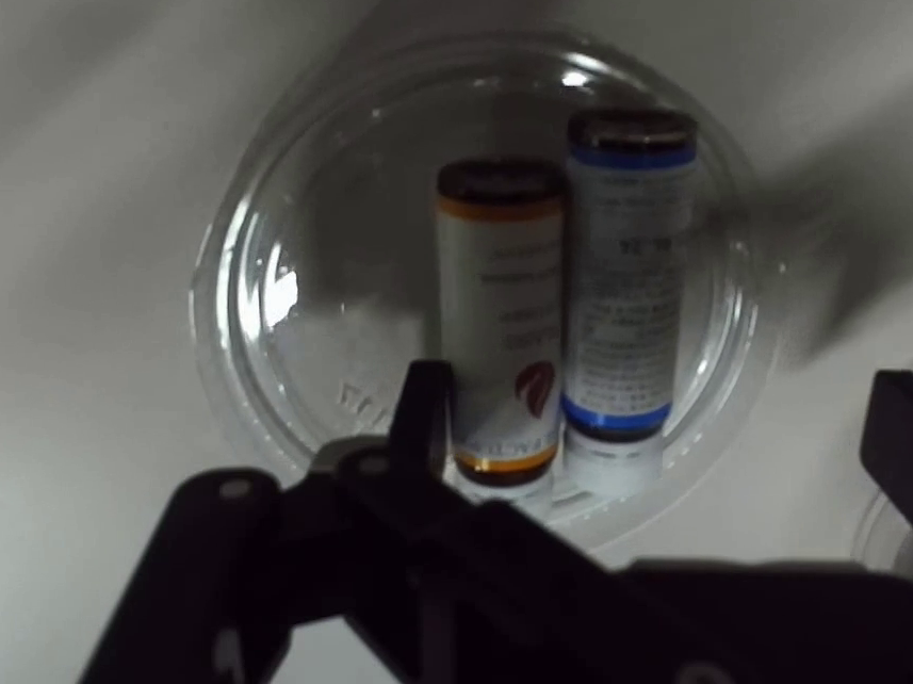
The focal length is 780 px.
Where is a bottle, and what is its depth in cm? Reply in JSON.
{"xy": [634, 144], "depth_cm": 13.7}
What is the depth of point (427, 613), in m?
0.097
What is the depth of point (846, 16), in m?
0.157
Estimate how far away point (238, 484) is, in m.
0.107
